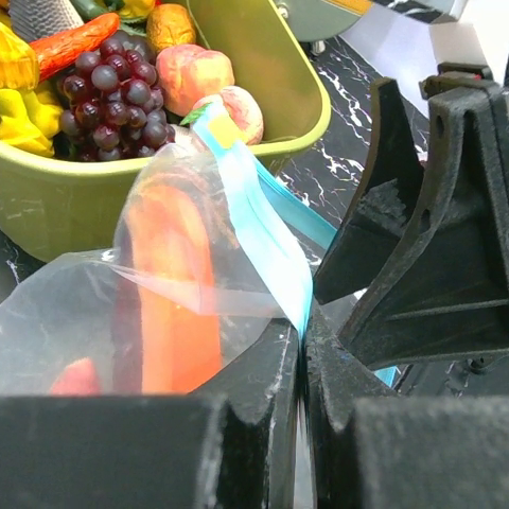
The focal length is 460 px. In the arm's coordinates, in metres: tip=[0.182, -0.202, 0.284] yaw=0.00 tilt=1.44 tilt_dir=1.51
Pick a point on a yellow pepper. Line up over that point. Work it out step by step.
Yellow pepper: pixel (20, 135)
Spot straight below the gripper: (147, 447)
Error right in the image: about -0.143 m
Error up in the image: about 0.188 m
Image right, in the arm's axes = (cos(yaw), sin(yaw)) = (cos(0.00), sin(0.00)) = (1.000, 0.000)
Image up, in the arm's axes = (-sin(yaw), cos(yaw)) = (0.000, 1.000)
Move = error right * image right + error up * image up = -0.143 * (1.000, 0.000) + 0.188 * (0.000, 1.000) = (-0.143, 0.188) m
New position = tip + move = (0.182, -0.202) + (-0.143, 0.188) = (0.039, -0.014) m
Distance to move = sqrt((-0.143)^2 + 0.188^2) = 0.236 m
Already lined up (within 0.02 m)? 0.236 >= 0.02, so no
